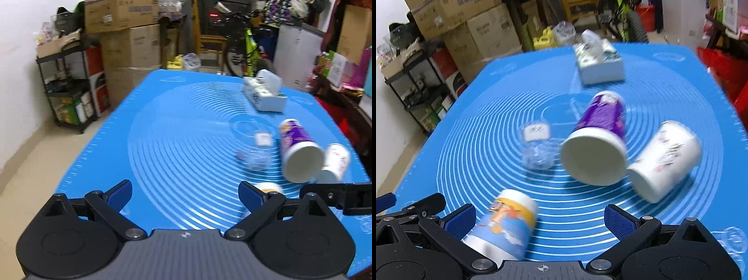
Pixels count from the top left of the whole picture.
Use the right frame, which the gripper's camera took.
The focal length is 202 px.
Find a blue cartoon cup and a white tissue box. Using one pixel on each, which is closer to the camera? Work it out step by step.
Blue cartoon cup: pixel (505, 226), depth ≈ 18.4 cm
White tissue box: pixel (598, 61), depth ≈ 34.6 cm
Depths: 18.4 < 34.6
Closer: blue cartoon cup
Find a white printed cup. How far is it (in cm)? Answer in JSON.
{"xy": [664, 161], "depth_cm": 17.8}
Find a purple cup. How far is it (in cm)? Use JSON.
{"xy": [600, 134], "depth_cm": 19.5}
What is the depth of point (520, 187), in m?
0.278
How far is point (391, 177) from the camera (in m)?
1.114
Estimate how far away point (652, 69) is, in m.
0.375
